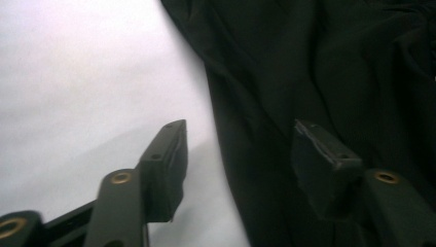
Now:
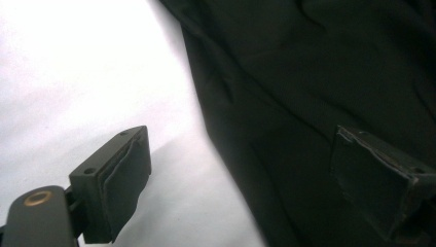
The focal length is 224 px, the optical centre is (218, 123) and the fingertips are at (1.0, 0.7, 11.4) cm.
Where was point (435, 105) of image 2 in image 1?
out of view
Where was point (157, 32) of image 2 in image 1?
[180, 68]
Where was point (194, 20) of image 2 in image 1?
[219, 60]
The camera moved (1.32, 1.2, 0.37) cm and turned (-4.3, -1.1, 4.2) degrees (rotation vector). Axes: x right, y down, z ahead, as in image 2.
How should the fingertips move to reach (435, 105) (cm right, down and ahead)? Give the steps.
Match in image 1: out of view, so can't triangulate
Depth ≈ 15.4 cm
Right of the camera ≈ 15.1 cm
Down from the camera ≈ -1.3 cm
Offset = (right, down, depth) − fingertips = (15.1, -1.3, 15.4) − (1.0, 0.7, 11.4) = (14.1, -2.0, 4.0) cm
Would the fingertips close on that exact spot? no
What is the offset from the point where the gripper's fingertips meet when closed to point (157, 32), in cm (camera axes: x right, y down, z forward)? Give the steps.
Match in image 1: (180, 68)
Lens distortion: small
Corrected for the turn = (180, 68) rotated by (4.3, 1.1, -4.2) degrees = (179, 53)
Parallax in x = 179 − 157 = 22 px
Pixels from centre = 179 − 218 = -39 px
Depth = (focal length × move right − pixels from centre × move ahead) / parallax = (224 × 1.32 − (-39) × 0.37) / 22 = (295.68 − (-14.43)) / 22 = 310.11 / 22 = 14.1 cm
Right of the camera = (x − centre x) × depth / focal length = (157 − 218) × 14.1 / 224 = -3.8 cm
Down from the camera = (y − centre y) × depth / focal length = (32 − 123) × 14.1 / 224 = -5.7 cm
Offset = (right, down, depth) − fingertips = (-3.8, -5.7, 14.1) − (1.0, 0.7, 11.4) = (-4.8, -6.4, 2.7) cm
Would the fingertips close on that exact spot? no
